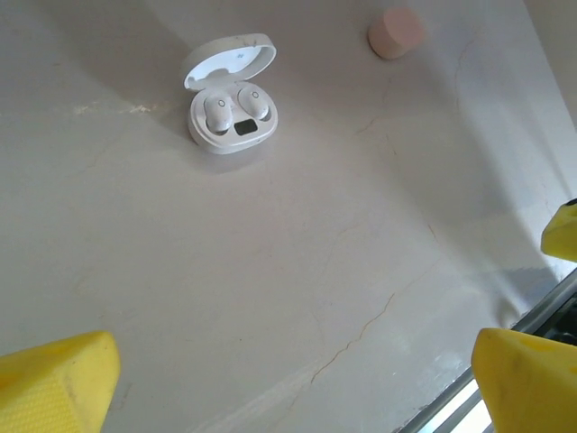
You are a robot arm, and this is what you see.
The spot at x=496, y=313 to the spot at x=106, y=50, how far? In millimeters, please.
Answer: 379
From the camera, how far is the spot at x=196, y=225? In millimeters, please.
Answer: 205
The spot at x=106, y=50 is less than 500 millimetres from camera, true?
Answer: Yep.
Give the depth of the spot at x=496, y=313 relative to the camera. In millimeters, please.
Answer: 334
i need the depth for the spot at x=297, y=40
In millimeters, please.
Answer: 282
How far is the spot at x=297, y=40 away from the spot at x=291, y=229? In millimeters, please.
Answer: 156
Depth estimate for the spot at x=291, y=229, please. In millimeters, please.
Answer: 238
